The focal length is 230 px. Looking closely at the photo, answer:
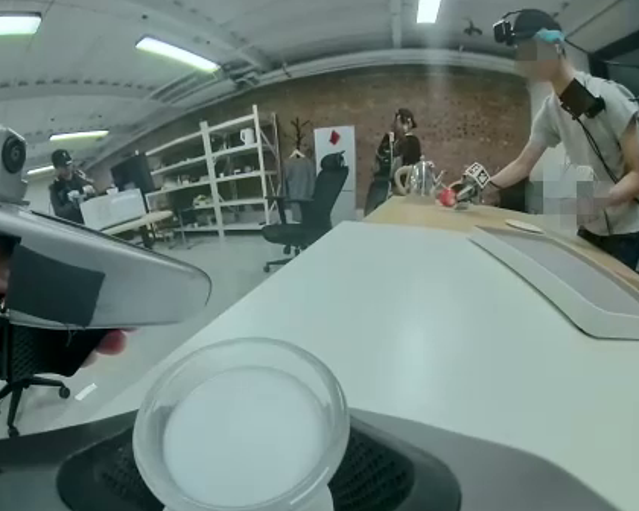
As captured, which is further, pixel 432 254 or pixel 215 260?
pixel 215 260

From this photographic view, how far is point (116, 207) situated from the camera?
1.337 m

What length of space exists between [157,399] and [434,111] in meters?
4.002

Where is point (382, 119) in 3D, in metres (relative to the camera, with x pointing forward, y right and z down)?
(3.261, 0.972, -1.950)

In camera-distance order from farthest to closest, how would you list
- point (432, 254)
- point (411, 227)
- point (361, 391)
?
point (411, 227), point (432, 254), point (361, 391)

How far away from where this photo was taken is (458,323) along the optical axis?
227 mm

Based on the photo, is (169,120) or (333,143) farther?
(169,120)

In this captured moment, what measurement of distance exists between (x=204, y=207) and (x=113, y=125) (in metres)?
3.275

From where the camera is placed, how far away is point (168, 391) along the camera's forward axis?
5.1 centimetres

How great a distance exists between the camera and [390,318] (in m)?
0.233

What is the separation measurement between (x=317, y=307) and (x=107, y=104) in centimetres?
515.1

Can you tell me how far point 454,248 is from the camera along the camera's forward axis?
46.7 centimetres

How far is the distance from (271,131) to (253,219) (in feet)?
5.137

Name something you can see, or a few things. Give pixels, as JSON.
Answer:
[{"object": "small frosted white plastic cup", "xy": [241, 435]}]

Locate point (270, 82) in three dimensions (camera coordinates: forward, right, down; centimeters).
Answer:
(324.8, -60.6, -274.1)

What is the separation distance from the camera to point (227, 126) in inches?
127.63

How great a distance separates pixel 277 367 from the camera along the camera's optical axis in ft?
0.219

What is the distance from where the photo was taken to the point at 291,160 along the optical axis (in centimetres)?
322.1
